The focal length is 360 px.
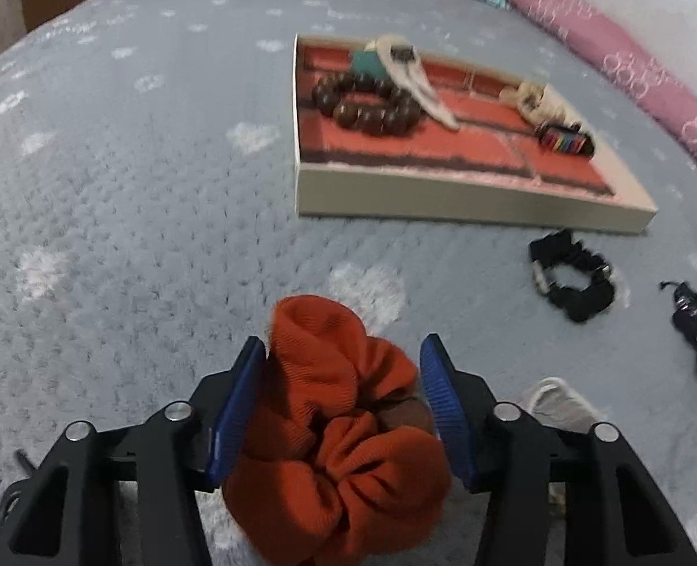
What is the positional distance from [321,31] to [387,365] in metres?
0.484

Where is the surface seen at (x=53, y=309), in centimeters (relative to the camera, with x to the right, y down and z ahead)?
(-15.1, 1.7, 13.6)

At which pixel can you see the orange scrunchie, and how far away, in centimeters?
(337,437), 10.7 centimeters

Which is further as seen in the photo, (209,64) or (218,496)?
(209,64)

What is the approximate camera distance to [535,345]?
179 millimetres

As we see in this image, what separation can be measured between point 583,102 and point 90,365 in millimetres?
713

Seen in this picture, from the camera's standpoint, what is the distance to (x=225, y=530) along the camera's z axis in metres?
0.107

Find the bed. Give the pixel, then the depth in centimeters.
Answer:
(112, 234), 16.9 centimeters

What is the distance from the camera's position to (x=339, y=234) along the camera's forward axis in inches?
7.84

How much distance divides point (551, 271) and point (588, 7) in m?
1.473

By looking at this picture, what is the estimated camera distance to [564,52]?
2.510 ft

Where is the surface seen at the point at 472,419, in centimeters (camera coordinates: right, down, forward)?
(3.0, 3.3, 7.8)

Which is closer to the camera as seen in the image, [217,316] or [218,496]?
[218,496]

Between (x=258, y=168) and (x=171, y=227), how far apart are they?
0.072 meters

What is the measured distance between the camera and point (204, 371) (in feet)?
0.470

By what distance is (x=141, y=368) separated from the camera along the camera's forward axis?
13.6 cm

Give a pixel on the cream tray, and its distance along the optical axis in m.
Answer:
[457, 203], 0.206 m

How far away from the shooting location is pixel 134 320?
147 millimetres

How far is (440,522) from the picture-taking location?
4.77 inches

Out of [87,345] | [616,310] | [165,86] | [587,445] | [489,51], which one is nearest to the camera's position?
[587,445]
